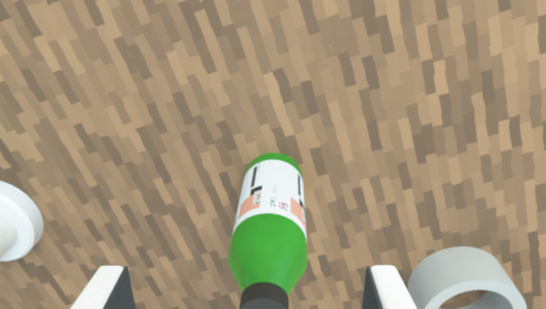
| nearer jaws the bottle vs the roll of tape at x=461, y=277 | The bottle |
| tool-frame up/down offset to the surface at x=328, y=308 | 25.3cm down |
| left/right shift for the surface at x=22, y=106 | 22.1cm to the left |
| the surface at x=478, y=277 depth along approach from fingertips | 19.0cm |
| the surface at x=478, y=277 horizontal side vs hand | Right |
